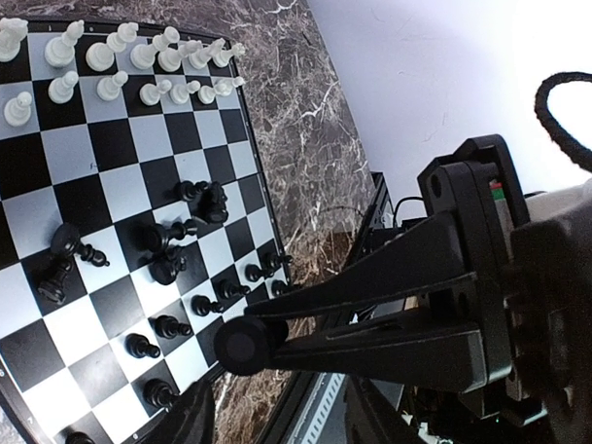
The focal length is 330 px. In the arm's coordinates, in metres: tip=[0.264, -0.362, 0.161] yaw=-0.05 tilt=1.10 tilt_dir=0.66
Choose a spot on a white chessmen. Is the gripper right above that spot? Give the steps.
White chessmen: at (14, 28)
Going straight down, the gripper lands at: (92, 340)
Gap right in the image ≈ -0.083 m
Gap up in the image ≈ 0.150 m
Image right, in the arm's axes = (cos(yaw), sin(yaw)) = (cos(-0.05), sin(-0.05)) = (0.999, -0.050)
Image up, in the arm's axes = (-sin(yaw), cos(yaw)) = (0.050, 0.999)
Move = gap right × image right + gap up × image up = -0.083 × (0.999, -0.050) + 0.150 × (0.050, 0.999) = (-0.075, 0.154) m
Target = tip + move = (0.264, -0.362) + (-0.075, 0.154) = (0.189, -0.208) m
Length of the move = √((-0.075)² + 0.154²) = 0.171 m
Lined up (within 0.02 m)? 0.171 ≥ 0.02, so no
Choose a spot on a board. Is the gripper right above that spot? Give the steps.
Board: at (93, 165)
Going straight down, the gripper lands at: (92, 340)
Gap right in the image ≈ -0.007 m
Gap up in the image ≈ 0.103 m
Image right, in the arm's axes = (cos(yaw), sin(yaw)) = (cos(-0.05), sin(-0.05)) = (0.999, -0.050)
Image up, in the arm's axes = (-sin(yaw), cos(yaw)) = (0.050, 0.999)
Move = gap right × image right + gap up × image up = -0.007 × (0.999, -0.050) + 0.103 × (0.050, 0.999) = (-0.002, 0.103) m
Target = tip + move = (0.264, -0.362) + (-0.002, 0.103) = (0.262, -0.259) m
Length of the move = √((-0.002)² + 0.103²) = 0.103 m
Lined up (within 0.02 m)? 0.103 ≥ 0.02, so no
